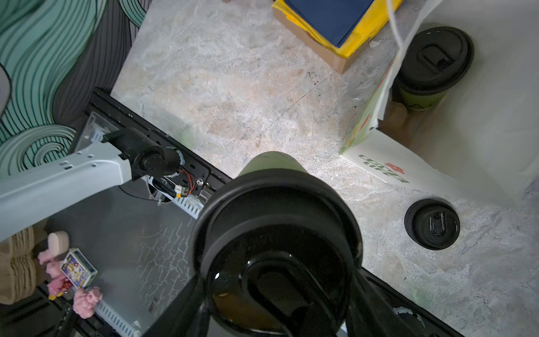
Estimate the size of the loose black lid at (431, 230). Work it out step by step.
Actual size ≈ 9.0 cm
Edge pixels: (430, 249), (434, 199)
Apparent size = sqrt((434 - 430)^2 + (249 - 199)^2) = 50 px
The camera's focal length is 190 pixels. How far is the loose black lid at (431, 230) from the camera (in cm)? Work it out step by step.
Distance = focal length * actual size / apparent size = 190 * 9.0 / 50 = 34.2 cm
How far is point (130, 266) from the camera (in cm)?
50.3
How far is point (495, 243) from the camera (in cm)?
36.2
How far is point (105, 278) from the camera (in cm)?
51.7
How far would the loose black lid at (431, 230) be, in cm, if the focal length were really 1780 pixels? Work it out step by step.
Distance = focal length * actual size / apparent size = 1780 * 9.0 / 50 = 320.4 cm
